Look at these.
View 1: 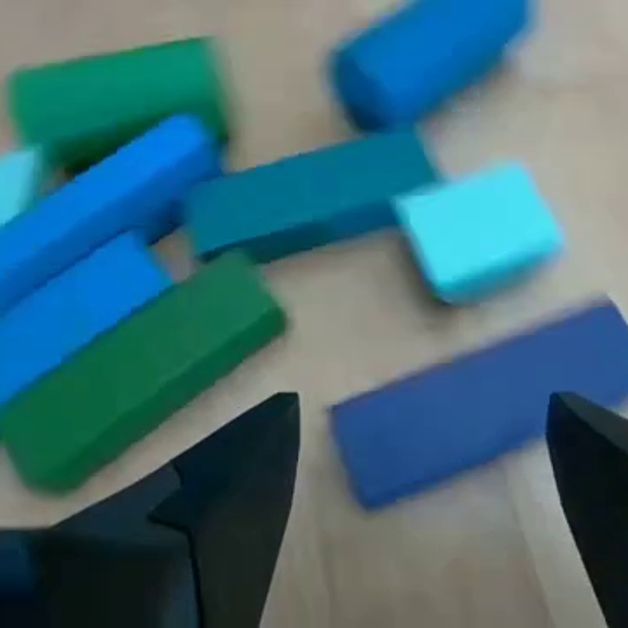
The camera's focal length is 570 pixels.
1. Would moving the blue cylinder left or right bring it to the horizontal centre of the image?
left
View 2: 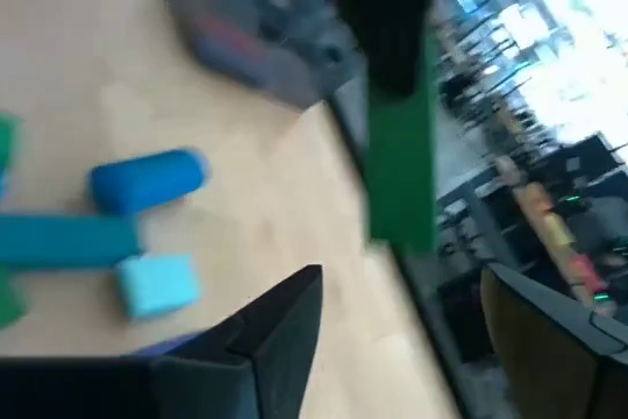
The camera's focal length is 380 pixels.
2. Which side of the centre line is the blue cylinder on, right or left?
left
